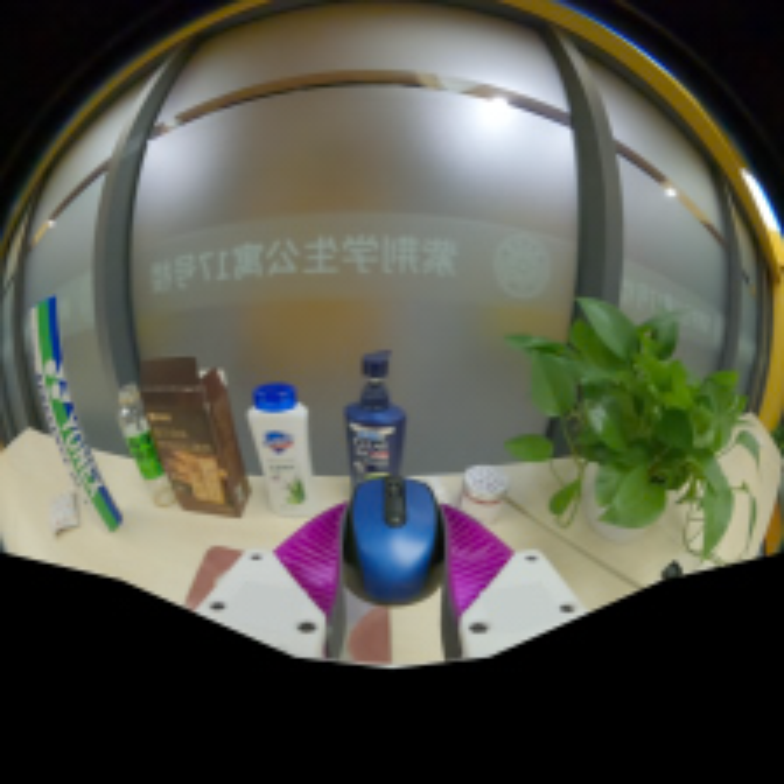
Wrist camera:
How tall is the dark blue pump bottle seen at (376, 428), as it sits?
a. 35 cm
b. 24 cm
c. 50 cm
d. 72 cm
b
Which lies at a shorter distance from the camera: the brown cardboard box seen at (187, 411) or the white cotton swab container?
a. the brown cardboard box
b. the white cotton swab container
a
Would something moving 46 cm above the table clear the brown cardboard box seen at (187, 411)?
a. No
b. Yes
b
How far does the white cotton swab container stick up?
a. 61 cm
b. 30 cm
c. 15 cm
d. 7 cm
d
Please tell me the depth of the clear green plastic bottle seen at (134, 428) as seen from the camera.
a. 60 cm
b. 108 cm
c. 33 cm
c
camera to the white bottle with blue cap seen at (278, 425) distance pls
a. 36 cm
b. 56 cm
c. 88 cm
a
